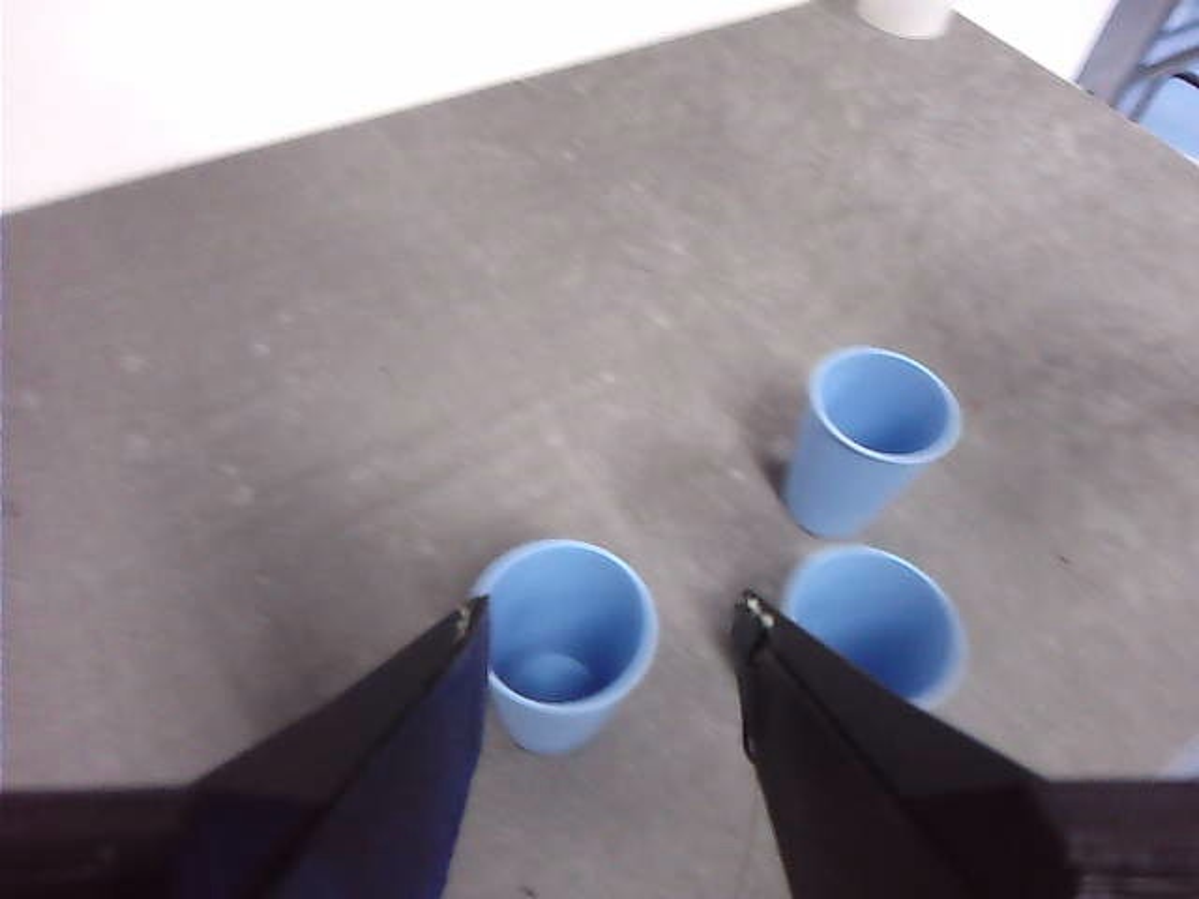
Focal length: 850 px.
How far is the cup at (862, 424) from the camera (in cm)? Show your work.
Actual size ≈ 12.1 cm
Endpoints: (784, 496), (926, 368)
Size in pixels = sqrt((926 - 784)^2 + (496 - 368)^2) = 191 px
Depth = focal length * actual size / size in pixels = 850 * 12.1 / 191 = 53.8 cm
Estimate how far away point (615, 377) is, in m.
0.619
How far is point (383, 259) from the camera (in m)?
0.666
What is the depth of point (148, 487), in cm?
52.5
